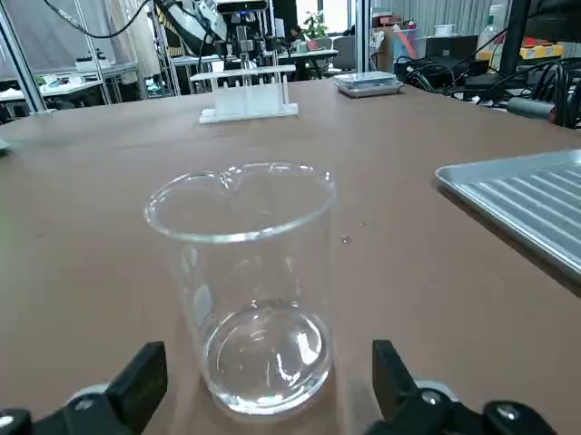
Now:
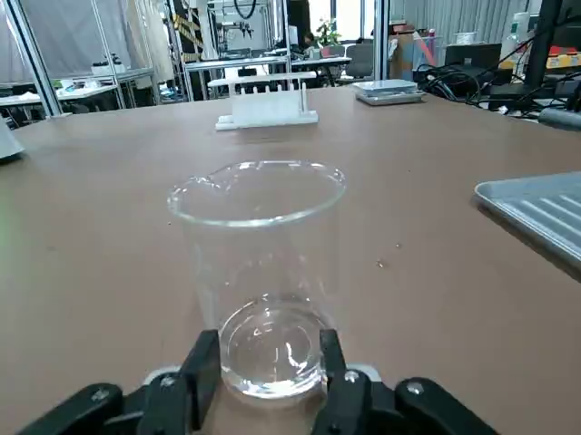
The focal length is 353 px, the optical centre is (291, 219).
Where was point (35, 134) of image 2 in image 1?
[20, 131]
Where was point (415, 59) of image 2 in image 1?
[396, 51]
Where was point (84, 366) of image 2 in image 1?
[77, 332]
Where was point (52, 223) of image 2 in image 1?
[42, 213]
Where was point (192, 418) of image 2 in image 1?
on the gripper
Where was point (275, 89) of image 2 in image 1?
[258, 82]
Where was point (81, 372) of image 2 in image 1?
[74, 337]
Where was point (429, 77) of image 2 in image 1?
[409, 69]
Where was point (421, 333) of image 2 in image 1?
[374, 296]
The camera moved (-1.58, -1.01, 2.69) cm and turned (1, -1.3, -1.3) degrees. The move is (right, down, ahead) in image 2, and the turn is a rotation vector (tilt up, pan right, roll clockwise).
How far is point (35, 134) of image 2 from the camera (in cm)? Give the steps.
Match in image 1: (20, 131)
Lens distortion: small
Without the rotation = (20, 131) rotated by (-1, 1.3, 1.3) degrees = (36, 133)
Disparity in x = 36 - 35 = 1 px, too small to triangulate
Depth ≈ 90.8 cm
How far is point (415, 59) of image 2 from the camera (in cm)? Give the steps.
Match in image 1: (396, 51)
Lens distortion: small
Without the rotation = (396, 51) rotated by (-1, 1.3, 1.3) degrees = (408, 60)
Disparity in x = 408 - 415 = -7 px, too small to triangulate
Depth ≈ 117.6 cm
